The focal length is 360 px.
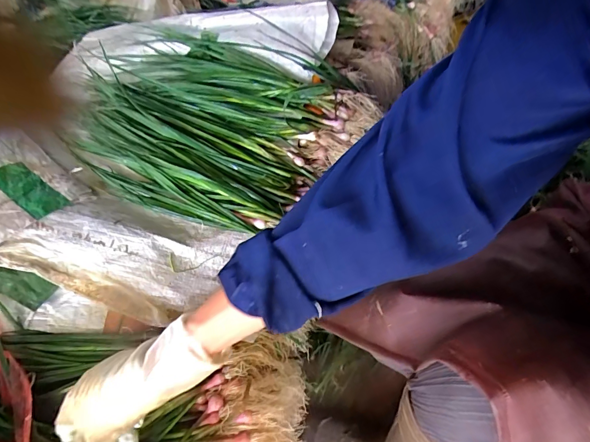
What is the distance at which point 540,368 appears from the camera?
210 mm

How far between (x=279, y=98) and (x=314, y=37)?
0.15 meters

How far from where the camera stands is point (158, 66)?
0.66 metres

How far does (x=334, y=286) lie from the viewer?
0.29m

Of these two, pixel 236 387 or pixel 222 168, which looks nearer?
pixel 236 387

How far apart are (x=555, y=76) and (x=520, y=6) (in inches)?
1.78

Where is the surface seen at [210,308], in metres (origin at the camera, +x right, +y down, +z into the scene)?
(-0.074, 0.077, 0.314)

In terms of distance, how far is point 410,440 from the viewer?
0.29 m

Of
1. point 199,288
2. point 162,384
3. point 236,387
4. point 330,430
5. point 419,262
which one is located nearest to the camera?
point 419,262

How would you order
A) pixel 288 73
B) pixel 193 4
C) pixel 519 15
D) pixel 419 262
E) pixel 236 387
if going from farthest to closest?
pixel 193 4
pixel 288 73
pixel 236 387
pixel 419 262
pixel 519 15

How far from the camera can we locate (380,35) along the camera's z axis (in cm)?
101.0

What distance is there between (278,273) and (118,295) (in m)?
0.30

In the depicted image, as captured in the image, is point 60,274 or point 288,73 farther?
point 288,73

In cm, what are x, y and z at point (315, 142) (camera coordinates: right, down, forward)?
(3.3, -13.1, 59.4)

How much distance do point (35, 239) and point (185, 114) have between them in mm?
291

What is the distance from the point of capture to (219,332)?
0.31m

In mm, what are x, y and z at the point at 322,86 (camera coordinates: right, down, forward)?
(46, -226, 594)

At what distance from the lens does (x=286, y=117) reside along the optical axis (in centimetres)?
60.5

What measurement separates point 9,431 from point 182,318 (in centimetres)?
25.1

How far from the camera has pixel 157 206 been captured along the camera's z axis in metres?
0.55

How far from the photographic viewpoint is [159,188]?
22.04 inches

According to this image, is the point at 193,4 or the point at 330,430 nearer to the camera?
the point at 330,430

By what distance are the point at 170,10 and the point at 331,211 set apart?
1.32 meters
